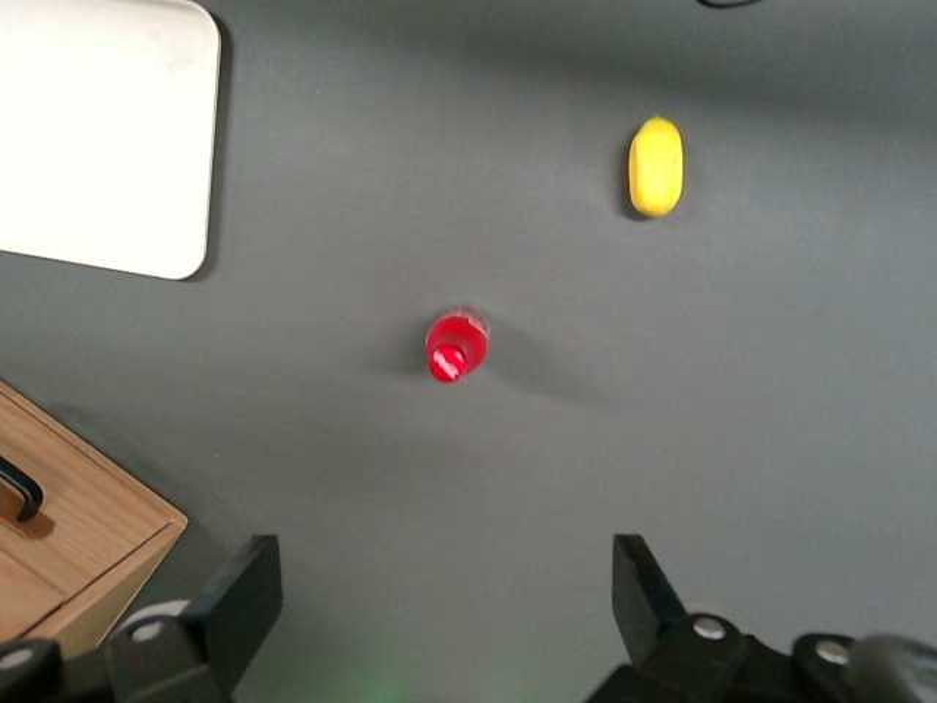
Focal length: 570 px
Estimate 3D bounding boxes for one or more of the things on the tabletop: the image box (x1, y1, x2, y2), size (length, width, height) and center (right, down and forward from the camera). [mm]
- red bottle: [425, 306, 489, 384]; [44, 41, 186]; [-7, -15, 493] mm

